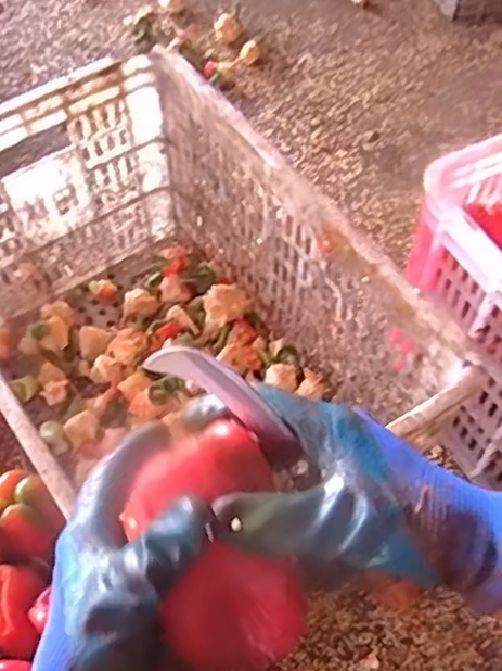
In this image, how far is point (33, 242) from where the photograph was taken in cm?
87.5

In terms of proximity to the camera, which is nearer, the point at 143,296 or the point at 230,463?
the point at 230,463

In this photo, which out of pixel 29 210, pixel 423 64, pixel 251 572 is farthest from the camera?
pixel 423 64

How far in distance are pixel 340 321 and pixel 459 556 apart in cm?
45.1

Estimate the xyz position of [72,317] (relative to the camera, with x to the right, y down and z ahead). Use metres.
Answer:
(-0.236, -0.020, 0.919)

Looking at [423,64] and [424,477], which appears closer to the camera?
[424,477]

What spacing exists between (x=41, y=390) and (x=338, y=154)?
59.9cm

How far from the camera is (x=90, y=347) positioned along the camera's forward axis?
882 mm

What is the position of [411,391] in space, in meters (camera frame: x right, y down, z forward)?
(0.152, 0.057, 0.681)

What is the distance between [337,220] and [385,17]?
83.9 centimetres

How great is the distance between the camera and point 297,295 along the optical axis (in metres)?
0.792

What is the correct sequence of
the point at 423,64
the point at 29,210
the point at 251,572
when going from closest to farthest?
the point at 251,572 < the point at 29,210 < the point at 423,64

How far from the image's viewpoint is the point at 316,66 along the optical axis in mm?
1271

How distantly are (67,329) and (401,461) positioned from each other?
0.632 m

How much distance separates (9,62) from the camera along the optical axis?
1.267 m

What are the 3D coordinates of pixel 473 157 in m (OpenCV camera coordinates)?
(0.209, -0.162, 0.724)

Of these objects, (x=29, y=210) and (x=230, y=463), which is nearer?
(x=230, y=463)

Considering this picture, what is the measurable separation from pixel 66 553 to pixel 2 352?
0.615 meters

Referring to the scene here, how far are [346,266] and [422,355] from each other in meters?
0.111

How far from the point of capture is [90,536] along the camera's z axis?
32.5 centimetres

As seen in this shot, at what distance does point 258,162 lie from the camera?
72.8cm

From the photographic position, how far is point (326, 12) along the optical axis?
136.5cm

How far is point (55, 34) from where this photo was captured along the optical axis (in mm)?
1307
